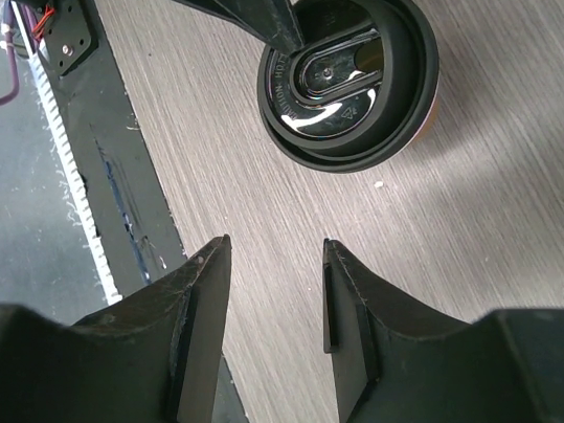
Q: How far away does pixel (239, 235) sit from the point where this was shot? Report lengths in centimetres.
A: 34.7 centimetres or so.
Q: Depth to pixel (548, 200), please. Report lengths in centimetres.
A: 23.4 centimetres or so.
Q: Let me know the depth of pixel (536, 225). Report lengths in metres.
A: I'd estimate 0.238 metres.
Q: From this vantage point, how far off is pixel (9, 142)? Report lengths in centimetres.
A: Somewhere near 51.1 centimetres.
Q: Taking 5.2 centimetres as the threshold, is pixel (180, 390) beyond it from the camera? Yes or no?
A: Yes.
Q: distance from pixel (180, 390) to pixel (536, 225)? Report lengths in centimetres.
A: 23.3 centimetres or so.
